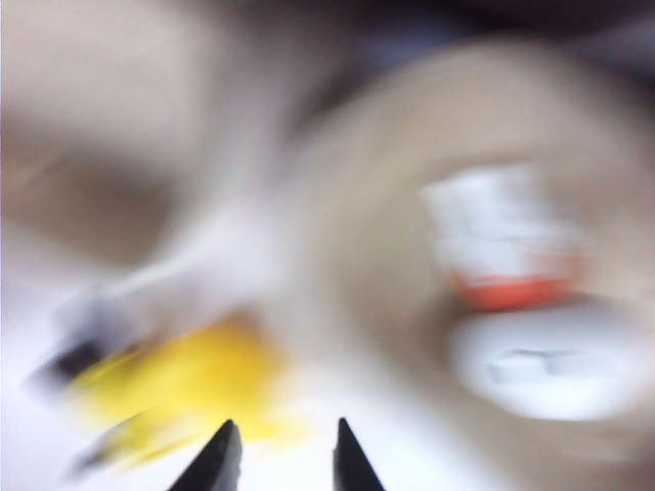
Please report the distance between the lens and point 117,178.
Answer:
roughly 207 mm
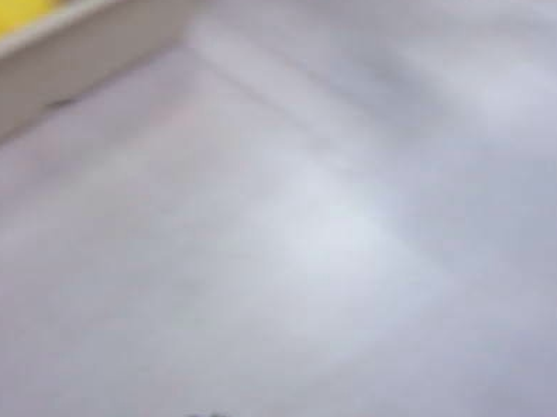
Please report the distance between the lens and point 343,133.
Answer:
roughly 224 mm
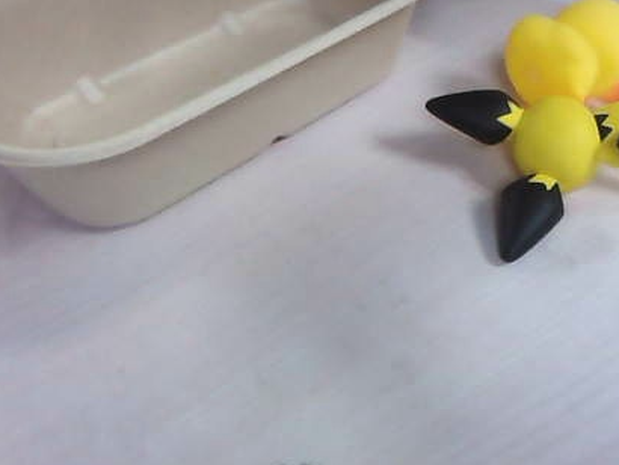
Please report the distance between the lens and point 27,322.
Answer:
roughly 212 mm
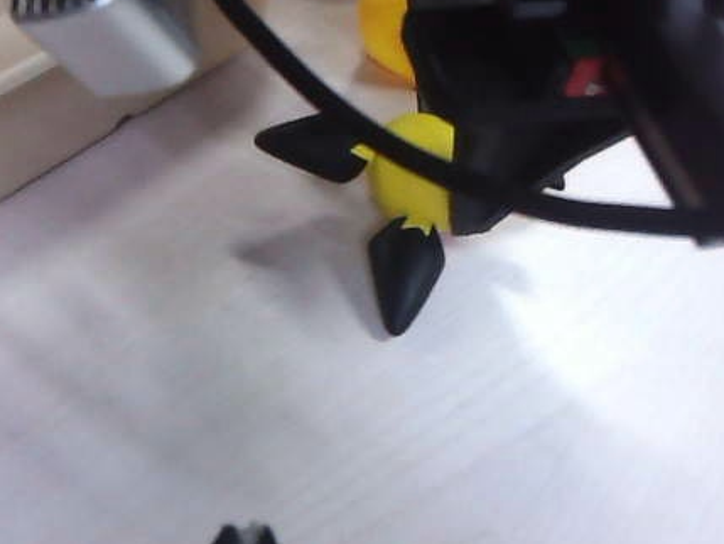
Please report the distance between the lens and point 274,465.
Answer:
roughly 172 mm
